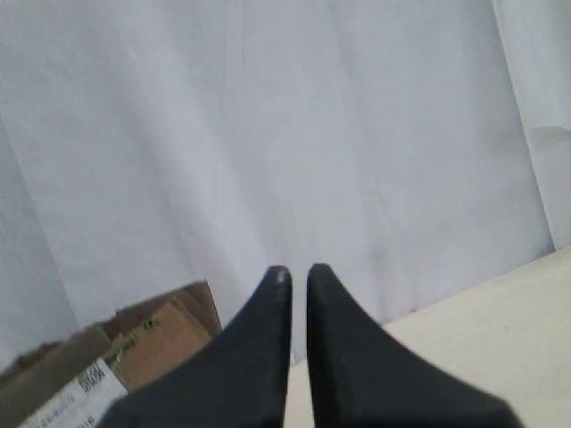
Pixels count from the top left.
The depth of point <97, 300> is 69.5cm.
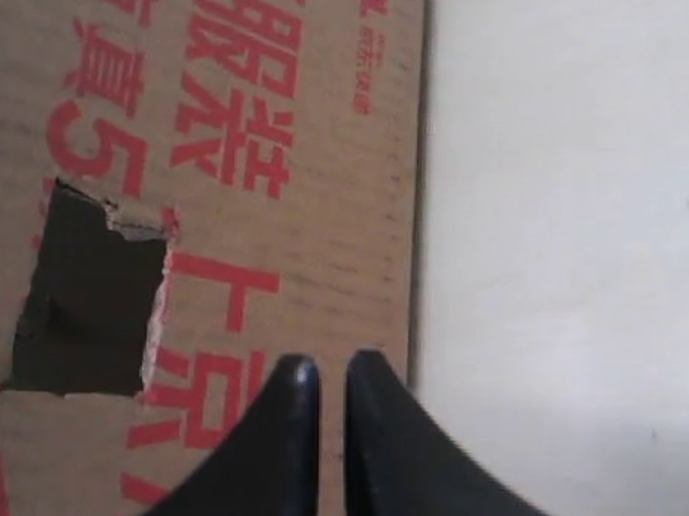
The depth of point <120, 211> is 18.3cm.
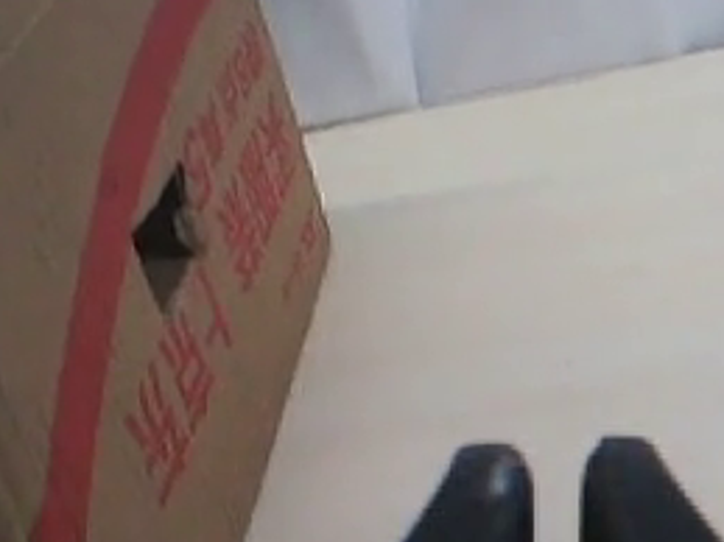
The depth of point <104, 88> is 38.2cm.
